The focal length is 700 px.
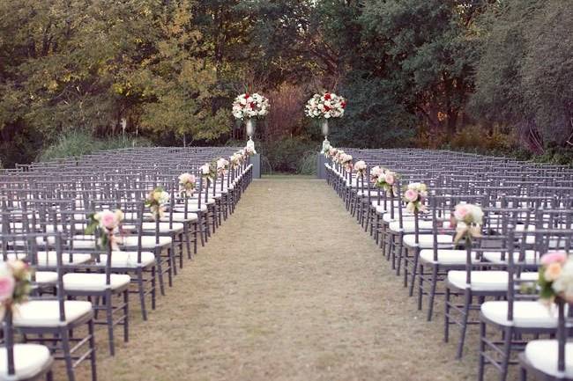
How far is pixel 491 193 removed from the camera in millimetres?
8680

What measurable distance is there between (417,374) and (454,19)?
2390 cm

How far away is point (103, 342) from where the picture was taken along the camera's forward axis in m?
5.64

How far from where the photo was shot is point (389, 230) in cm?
914

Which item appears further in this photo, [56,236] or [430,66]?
[430,66]

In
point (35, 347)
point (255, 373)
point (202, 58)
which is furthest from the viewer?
point (202, 58)

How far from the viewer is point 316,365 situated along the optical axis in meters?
5.04

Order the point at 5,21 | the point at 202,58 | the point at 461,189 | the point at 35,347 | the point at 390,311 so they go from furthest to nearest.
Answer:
the point at 202,58 > the point at 5,21 > the point at 461,189 > the point at 390,311 > the point at 35,347

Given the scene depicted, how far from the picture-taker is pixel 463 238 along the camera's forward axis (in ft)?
17.3

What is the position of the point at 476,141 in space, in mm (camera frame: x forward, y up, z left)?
(30141, 2129, -8194)

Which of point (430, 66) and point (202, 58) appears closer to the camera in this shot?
point (430, 66)

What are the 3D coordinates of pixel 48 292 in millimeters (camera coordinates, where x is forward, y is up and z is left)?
(5836, -854, 1984)

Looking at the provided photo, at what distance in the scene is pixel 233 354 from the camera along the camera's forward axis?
529 cm

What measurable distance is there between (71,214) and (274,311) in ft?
6.72

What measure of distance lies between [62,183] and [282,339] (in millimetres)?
4637

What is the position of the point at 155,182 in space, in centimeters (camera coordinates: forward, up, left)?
(923, 10, 173)

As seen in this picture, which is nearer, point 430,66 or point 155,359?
point 155,359

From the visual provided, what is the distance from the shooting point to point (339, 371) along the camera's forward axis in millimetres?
4922

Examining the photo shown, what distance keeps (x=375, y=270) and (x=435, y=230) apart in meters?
2.62

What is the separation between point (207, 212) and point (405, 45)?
64.1 ft

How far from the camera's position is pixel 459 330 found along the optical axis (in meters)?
6.04

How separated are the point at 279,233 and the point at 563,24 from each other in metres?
6.85

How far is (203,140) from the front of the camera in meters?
32.6
